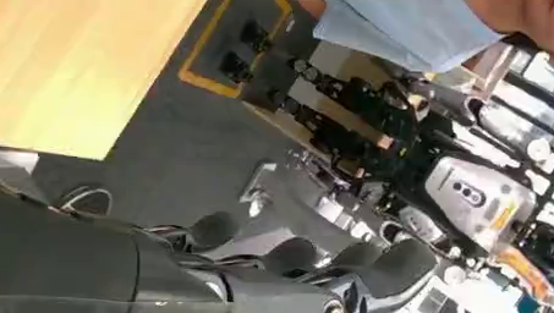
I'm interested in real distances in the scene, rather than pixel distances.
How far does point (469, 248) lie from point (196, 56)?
52.50 inches

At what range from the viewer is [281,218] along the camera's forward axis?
12.077ft

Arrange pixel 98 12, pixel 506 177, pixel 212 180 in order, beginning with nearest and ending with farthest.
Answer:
1. pixel 98 12
2. pixel 506 177
3. pixel 212 180

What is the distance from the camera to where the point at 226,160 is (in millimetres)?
3085

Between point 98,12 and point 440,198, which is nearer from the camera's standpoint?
point 98,12

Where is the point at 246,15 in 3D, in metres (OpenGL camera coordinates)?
(-0.133, 0.622, -2.299)

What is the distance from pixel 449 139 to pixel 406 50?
1.19 meters

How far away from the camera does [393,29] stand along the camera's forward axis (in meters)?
0.99

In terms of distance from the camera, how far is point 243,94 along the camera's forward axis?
2623 mm

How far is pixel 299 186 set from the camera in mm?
3698

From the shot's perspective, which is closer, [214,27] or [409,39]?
[409,39]

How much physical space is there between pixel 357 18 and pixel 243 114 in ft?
6.34

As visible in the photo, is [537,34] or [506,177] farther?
[506,177]

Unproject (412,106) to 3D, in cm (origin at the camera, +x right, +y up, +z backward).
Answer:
(59.0, 21.6, -226.7)

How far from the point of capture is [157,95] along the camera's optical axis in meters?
2.20

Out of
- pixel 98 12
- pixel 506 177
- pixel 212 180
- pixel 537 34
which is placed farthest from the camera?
pixel 212 180

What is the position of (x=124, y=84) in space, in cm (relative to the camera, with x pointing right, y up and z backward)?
(-18.2, 8.6, -63.7)

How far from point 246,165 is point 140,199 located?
3.070ft

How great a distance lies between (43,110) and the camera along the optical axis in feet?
1.82

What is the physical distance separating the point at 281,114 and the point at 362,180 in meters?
0.55

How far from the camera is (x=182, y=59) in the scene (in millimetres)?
2179

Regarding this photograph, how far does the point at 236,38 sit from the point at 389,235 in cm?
107.8

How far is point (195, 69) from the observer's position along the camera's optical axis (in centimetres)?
227.4
